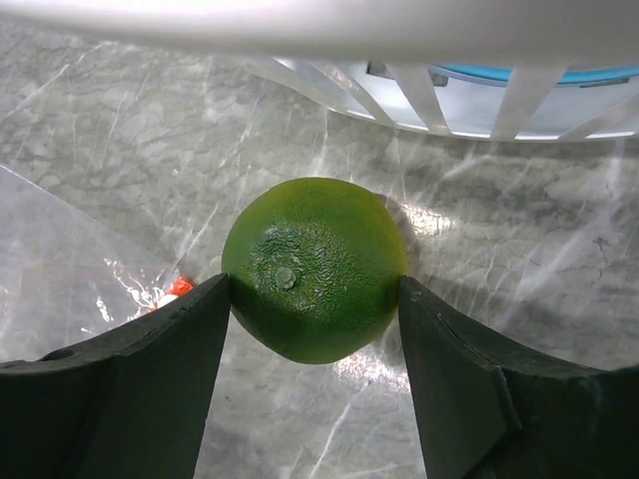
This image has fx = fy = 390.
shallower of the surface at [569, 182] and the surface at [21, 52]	the surface at [569, 182]
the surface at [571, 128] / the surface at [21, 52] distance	33.9cm
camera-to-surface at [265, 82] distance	20.4cm
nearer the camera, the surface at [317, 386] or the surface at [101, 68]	the surface at [317, 386]
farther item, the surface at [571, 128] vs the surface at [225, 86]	the surface at [225, 86]
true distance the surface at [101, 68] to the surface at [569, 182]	26.9cm
